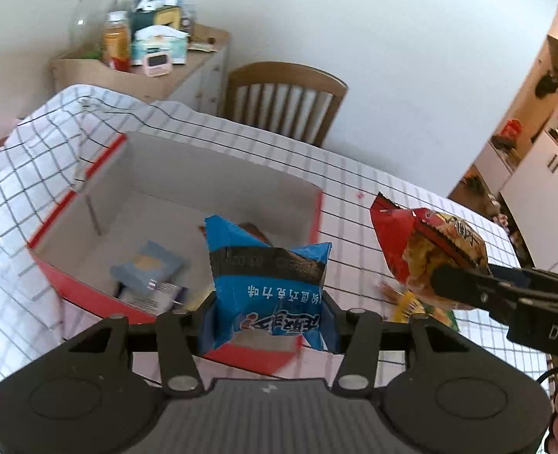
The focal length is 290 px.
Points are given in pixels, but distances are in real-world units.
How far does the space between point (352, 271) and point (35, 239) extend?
411 mm

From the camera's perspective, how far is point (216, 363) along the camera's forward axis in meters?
0.29

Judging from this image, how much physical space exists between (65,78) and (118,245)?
1.703 feet

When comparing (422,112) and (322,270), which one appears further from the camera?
(422,112)

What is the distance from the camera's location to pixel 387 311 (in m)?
0.39

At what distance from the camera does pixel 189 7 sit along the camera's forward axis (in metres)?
0.77

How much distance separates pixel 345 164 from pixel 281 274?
50.9cm

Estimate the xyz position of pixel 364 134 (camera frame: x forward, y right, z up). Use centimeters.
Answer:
(122.2, 38.4, 41.6)

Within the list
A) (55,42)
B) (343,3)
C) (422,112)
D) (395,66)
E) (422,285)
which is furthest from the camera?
(422,112)

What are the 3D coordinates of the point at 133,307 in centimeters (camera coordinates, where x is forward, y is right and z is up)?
(20.5, -11.6, -6.5)

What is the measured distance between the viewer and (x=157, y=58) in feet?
1.92

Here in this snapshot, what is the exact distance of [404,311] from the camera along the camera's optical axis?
0.37 meters

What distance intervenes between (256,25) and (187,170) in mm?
882

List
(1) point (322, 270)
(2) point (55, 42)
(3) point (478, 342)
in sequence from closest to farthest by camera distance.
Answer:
(1) point (322, 270) → (3) point (478, 342) → (2) point (55, 42)

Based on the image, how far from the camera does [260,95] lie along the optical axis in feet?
2.98

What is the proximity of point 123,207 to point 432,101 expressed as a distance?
121.7 cm

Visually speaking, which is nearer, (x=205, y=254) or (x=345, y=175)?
(x=205, y=254)

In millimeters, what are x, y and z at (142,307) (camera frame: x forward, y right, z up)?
(288, -151, -90)

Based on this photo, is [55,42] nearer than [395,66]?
Yes

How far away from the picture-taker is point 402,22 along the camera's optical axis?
0.82 m

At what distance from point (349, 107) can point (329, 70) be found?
0.18m

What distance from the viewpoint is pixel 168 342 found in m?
0.08

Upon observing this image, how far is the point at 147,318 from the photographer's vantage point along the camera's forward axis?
0.21 m
